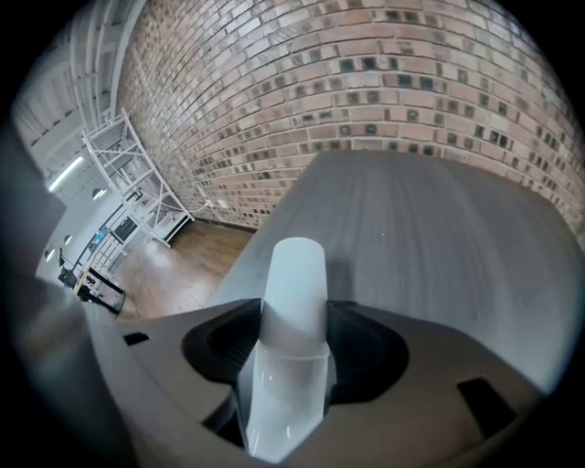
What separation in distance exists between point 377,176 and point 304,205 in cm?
18.3

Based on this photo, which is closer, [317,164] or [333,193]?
[333,193]

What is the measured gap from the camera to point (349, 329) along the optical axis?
65 millimetres

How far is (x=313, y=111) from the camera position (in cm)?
44.2

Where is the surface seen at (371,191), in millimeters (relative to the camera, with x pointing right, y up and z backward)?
(155, 74, -239)

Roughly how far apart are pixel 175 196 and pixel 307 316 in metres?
2.428

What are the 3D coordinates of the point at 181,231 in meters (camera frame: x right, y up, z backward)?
(-1.742, -0.032, -1.816)

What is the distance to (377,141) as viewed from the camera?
42.4 centimetres

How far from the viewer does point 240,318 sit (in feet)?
0.228

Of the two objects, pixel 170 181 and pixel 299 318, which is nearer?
pixel 299 318

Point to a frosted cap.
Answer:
(295,292)

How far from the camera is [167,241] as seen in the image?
1626 mm

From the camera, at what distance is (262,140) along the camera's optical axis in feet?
2.045

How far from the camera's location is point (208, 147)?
2.583 ft

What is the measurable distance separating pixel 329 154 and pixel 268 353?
1.696 feet

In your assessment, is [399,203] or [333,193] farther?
[333,193]

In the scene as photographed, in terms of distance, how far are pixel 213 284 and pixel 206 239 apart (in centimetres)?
70.5

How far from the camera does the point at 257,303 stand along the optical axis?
9.1 cm
